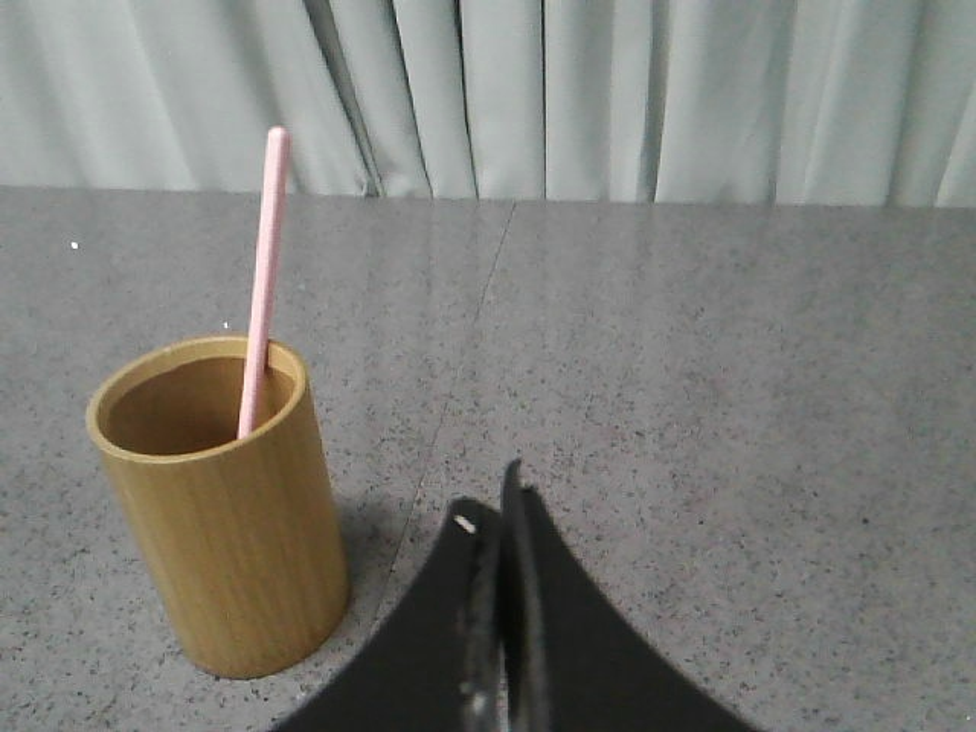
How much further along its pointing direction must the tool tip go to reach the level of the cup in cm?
I'd say 14.0 centimeters.
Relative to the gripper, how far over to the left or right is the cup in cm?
9.7 centimeters to the left or so.
